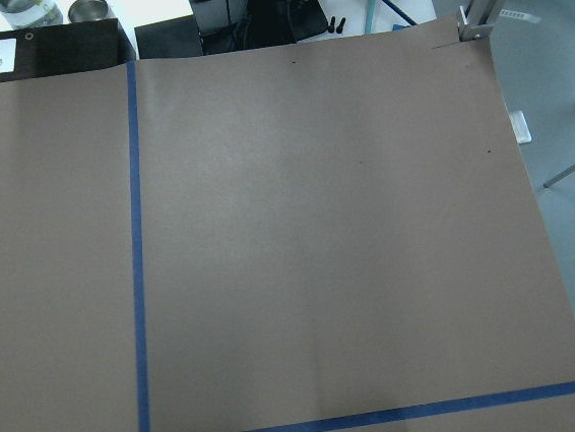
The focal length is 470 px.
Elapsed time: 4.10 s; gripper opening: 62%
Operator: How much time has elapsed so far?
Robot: 4.10 s have elapsed so far.
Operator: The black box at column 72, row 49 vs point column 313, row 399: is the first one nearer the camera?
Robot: No
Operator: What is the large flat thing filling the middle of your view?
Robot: A plain brown board or tabletop.
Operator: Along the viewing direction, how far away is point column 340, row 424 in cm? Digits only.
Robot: 40.6
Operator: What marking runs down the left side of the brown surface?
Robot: A straight blue stripe.
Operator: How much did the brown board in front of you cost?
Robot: Can't tell from a photo.
